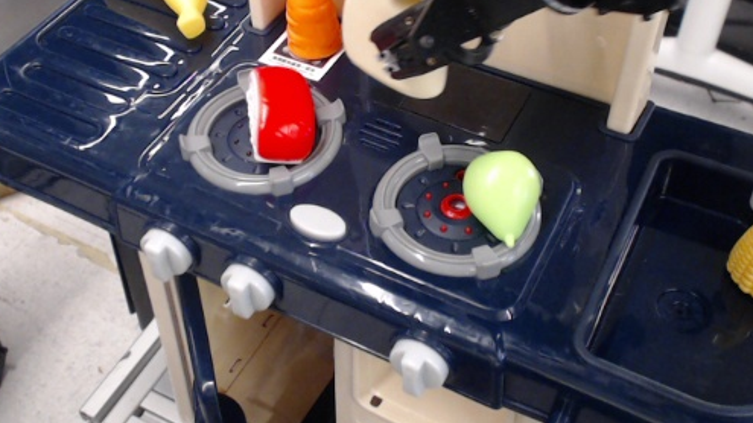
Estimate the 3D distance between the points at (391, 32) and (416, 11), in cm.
3.4
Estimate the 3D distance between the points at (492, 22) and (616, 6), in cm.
5.7
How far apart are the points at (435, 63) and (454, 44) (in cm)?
2.0
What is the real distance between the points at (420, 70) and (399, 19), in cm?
2.5
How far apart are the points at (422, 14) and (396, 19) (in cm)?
1.5
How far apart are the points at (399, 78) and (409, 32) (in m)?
0.036
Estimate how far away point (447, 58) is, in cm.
39.9
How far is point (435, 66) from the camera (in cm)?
40.2
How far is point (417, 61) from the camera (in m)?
0.409
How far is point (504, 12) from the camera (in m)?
0.381
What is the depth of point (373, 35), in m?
0.429
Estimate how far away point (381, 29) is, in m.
0.420
